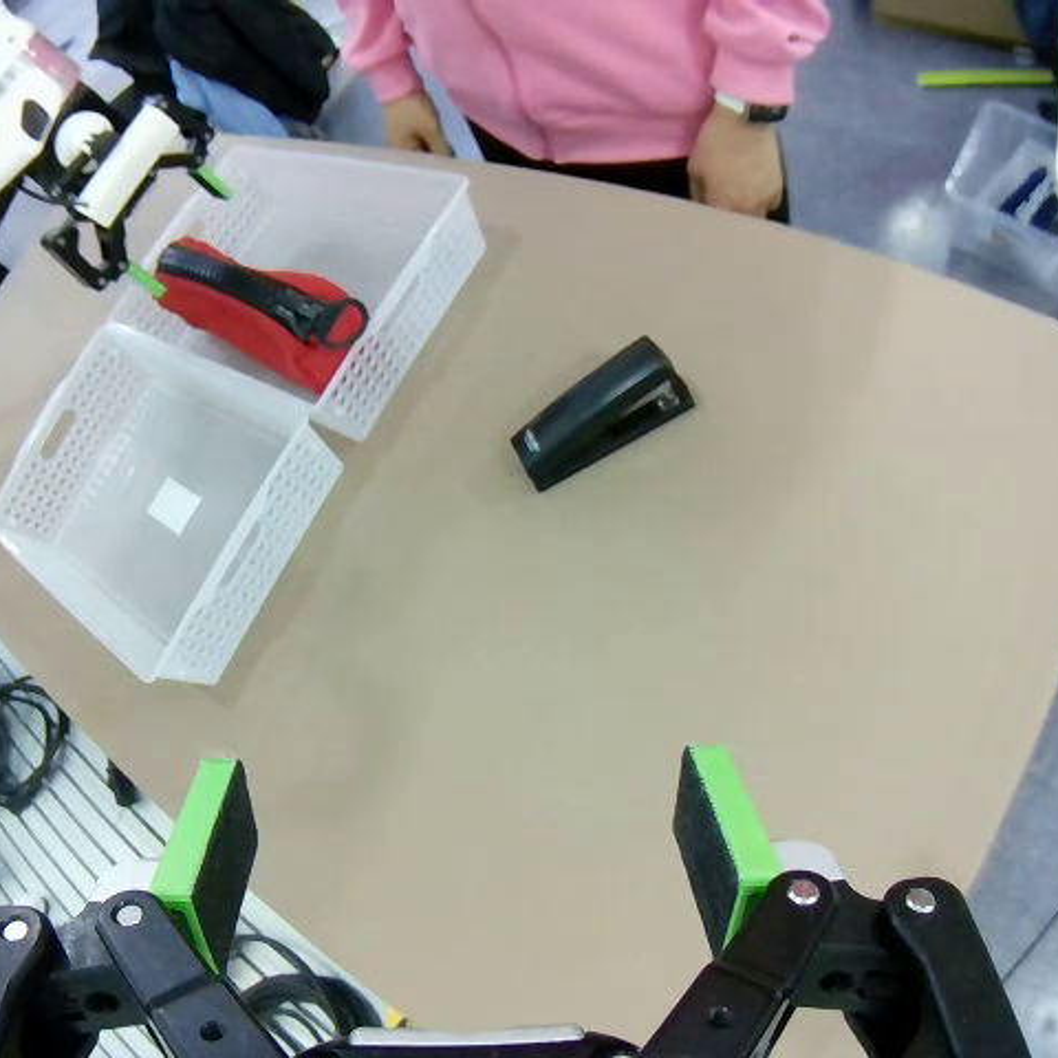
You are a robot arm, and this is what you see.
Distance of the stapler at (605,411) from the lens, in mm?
approximately 479mm

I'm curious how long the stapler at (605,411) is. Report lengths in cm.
approximately 11.2cm

